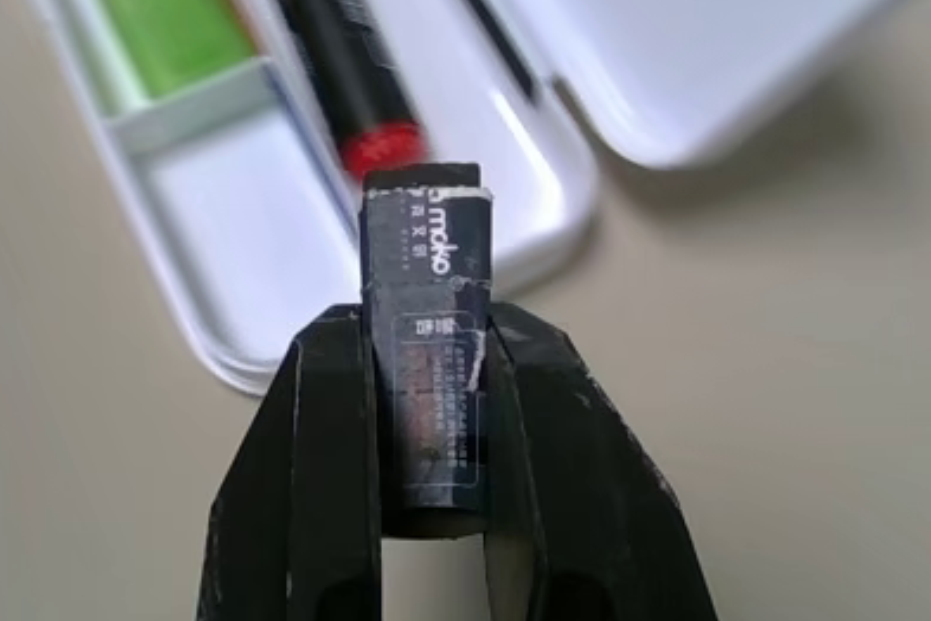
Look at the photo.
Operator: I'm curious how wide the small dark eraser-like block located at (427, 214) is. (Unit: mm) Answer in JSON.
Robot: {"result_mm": 13}
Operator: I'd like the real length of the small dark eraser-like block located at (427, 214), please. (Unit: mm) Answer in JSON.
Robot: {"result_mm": 46}
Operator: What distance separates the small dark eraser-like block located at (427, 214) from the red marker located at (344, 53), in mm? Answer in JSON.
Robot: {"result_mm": 82}
